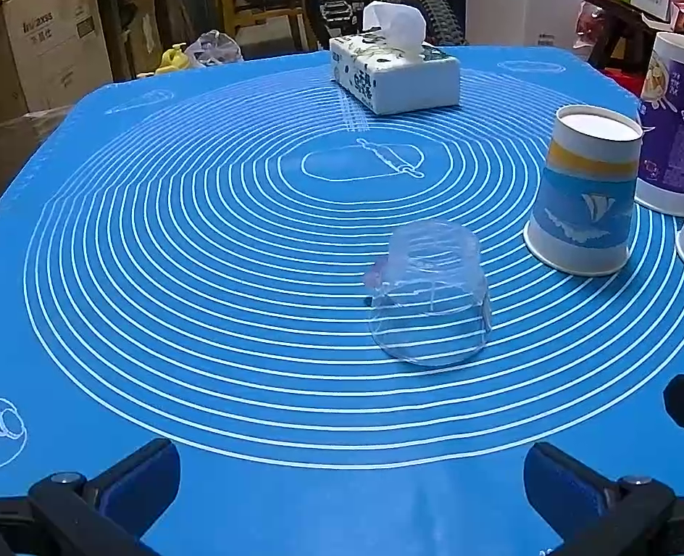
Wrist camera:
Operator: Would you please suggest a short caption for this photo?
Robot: Gripper facing cups on a tabletop
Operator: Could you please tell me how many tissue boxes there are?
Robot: Just one.
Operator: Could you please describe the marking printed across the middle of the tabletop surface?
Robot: It has many thin white rings nested inside one another.
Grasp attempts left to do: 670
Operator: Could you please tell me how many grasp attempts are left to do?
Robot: 670 grasp attempts
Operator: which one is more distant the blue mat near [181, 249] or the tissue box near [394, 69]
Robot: The tissue box is the farther one.
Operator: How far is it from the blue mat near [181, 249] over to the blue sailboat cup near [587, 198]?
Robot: 0.255 m or so.
